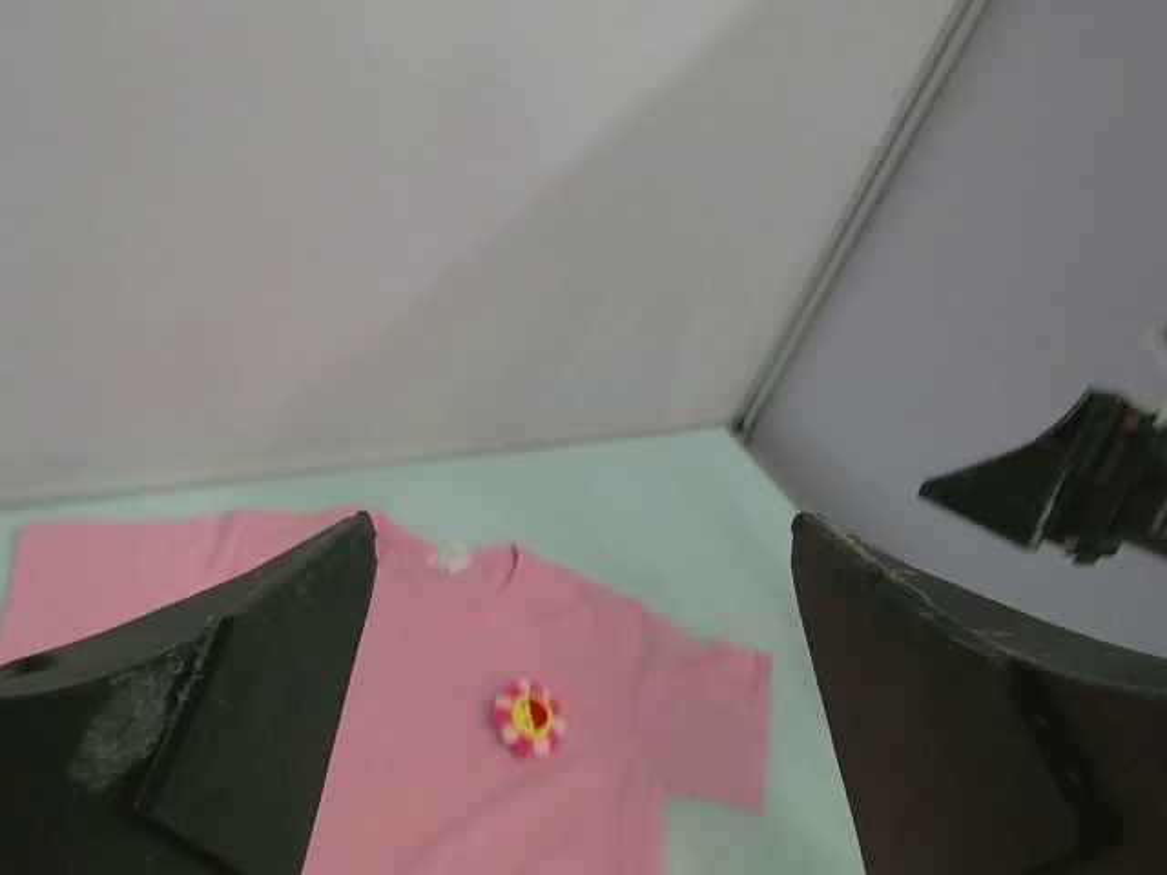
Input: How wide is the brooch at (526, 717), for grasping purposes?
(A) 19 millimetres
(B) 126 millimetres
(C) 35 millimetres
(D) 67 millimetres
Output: D
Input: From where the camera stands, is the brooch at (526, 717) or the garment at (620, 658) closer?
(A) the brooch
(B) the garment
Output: A
